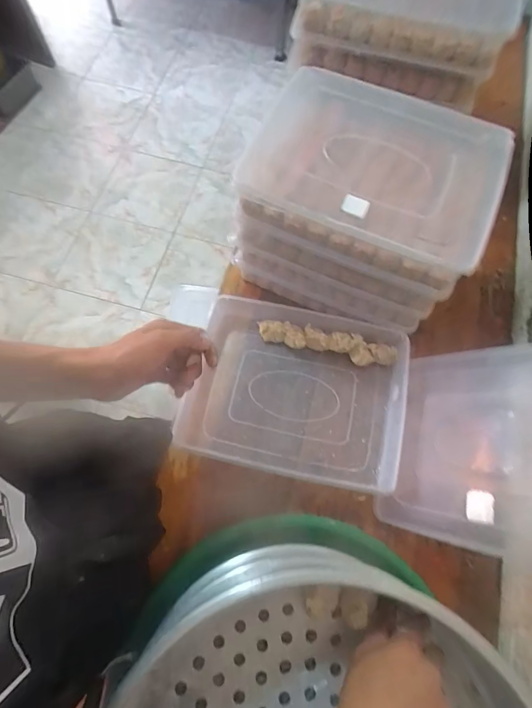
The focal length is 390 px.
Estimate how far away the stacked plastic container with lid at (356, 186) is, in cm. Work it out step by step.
Edge pixels: (262, 124), (498, 211)
Actual size ~ 38.4 cm
Apparent size = sqrt((498 - 262)**2 + (211 - 124)**2) = 252 px
Distance = focal length * actual size / apparent size = 390 * 38.4 / 252 = 59.4 cm
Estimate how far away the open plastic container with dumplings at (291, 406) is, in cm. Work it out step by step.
Edge pixels: (184, 395), (402, 443)
Actual size ~ 39.1 cm
Apparent size = sqrt((402 - 184)**2 + (443 - 395)**2) = 223 px
Distance = focal length * actual size / apparent size = 390 * 39.1 / 223 = 68.4 cm
